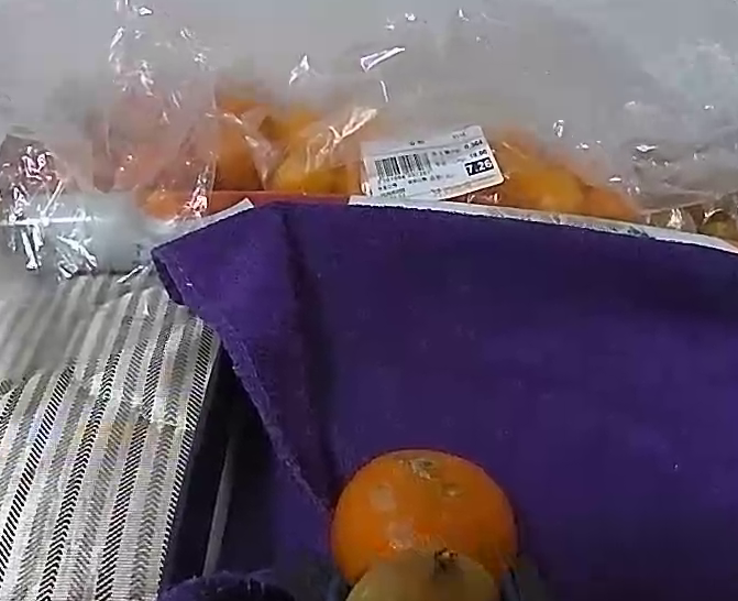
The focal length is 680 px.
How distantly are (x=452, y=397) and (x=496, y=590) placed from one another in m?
0.104

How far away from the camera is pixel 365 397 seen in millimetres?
201

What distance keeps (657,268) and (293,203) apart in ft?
0.448

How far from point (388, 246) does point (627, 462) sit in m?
0.106

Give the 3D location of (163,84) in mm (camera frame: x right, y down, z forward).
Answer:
(-87, -93, 269)

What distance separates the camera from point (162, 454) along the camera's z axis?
188mm

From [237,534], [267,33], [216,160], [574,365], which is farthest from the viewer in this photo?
[267,33]

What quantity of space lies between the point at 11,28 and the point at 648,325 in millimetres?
302

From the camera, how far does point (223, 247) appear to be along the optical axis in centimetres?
21.0

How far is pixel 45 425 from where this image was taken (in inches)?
7.57

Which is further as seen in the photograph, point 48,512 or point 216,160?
point 216,160

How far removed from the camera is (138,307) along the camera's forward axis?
243 millimetres

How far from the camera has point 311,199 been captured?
0.255 m

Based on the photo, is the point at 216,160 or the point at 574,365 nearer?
the point at 574,365

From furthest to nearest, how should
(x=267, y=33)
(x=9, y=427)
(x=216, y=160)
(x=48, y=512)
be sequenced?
(x=267, y=33)
(x=216, y=160)
(x=9, y=427)
(x=48, y=512)

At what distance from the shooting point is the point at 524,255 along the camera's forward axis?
0.777 feet

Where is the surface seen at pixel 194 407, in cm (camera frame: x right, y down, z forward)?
(-5.5, 3.2, 20.4)

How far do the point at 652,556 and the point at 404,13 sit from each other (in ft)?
0.876

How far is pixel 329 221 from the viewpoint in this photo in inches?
9.10

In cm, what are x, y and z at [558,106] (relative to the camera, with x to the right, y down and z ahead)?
(8.8, -9.6, 30.9)

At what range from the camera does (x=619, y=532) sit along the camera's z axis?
0.166 meters

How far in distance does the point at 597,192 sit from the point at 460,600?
0.238 m

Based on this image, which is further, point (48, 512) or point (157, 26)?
point (157, 26)
